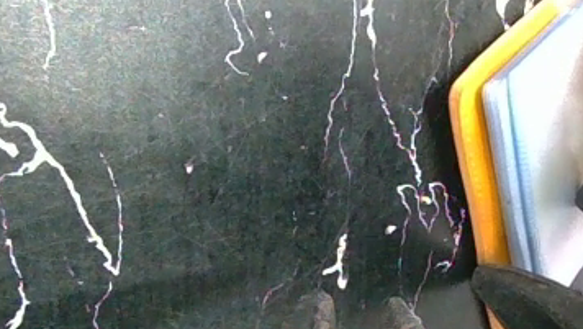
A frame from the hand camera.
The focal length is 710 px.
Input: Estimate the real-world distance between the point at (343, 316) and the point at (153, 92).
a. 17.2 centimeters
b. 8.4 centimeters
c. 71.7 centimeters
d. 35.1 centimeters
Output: b
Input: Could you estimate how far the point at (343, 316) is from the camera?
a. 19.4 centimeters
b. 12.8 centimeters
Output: a
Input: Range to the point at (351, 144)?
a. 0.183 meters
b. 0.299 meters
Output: a
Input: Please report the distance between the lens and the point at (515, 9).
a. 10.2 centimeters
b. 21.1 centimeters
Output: b
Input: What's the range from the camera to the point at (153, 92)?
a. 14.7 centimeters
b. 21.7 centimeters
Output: a
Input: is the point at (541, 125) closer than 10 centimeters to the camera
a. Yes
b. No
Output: b
